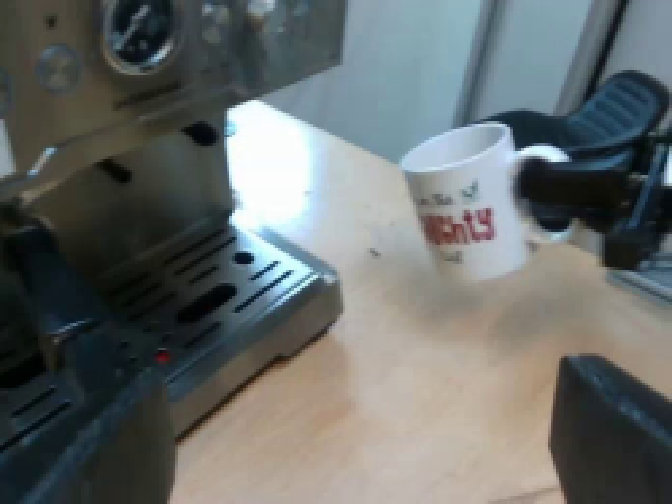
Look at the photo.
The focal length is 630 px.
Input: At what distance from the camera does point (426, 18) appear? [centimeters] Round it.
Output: 141
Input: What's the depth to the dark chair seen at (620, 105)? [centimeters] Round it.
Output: 47
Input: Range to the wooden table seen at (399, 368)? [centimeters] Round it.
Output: 51
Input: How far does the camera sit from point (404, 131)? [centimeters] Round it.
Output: 159
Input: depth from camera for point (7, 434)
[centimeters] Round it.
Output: 37
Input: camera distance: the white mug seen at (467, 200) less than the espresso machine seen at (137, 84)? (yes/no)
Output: No
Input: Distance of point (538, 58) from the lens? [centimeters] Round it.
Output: 132
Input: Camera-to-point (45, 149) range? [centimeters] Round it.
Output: 27
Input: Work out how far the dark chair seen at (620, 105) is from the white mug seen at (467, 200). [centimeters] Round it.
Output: 14
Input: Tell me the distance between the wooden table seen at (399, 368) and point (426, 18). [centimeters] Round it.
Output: 111
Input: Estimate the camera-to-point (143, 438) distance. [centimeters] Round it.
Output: 10
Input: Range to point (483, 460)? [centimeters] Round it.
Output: 45
